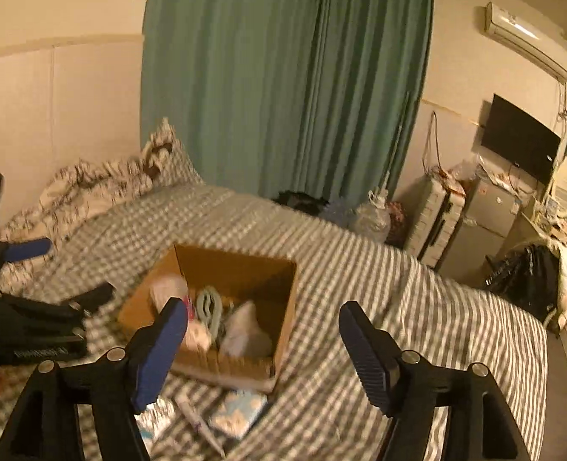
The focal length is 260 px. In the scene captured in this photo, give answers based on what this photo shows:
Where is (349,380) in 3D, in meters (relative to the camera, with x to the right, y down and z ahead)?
(0.100, 0.218, 0.332)

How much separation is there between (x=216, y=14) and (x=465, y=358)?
1434 millimetres

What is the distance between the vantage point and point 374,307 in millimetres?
453

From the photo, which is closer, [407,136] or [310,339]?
[310,339]

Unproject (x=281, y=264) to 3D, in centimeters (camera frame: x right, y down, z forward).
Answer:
(-0.3, 5.4, 42.1)

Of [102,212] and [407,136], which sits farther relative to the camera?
[407,136]

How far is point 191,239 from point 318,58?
6.567ft

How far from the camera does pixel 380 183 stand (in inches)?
84.10

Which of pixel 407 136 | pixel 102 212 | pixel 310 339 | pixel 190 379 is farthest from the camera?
pixel 407 136

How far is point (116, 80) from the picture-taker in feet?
1.998

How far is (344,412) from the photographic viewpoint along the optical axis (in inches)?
11.67

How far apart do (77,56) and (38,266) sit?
1.896 feet

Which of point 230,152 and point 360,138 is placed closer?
point 230,152

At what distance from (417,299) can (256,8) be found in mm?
1526

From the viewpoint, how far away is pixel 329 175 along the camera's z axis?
233.7 cm

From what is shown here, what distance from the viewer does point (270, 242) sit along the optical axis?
59.7 centimetres

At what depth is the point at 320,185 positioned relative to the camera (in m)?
2.409

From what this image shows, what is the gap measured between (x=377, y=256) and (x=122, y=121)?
0.877 m

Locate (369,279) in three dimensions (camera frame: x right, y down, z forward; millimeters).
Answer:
(180, 100, 520)

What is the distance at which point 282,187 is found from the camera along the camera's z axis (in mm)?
2327

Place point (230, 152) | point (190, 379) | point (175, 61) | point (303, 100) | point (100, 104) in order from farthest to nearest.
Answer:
point (303, 100), point (230, 152), point (175, 61), point (100, 104), point (190, 379)

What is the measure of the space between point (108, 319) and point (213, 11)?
123.2 cm

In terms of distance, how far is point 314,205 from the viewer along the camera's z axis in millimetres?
2311
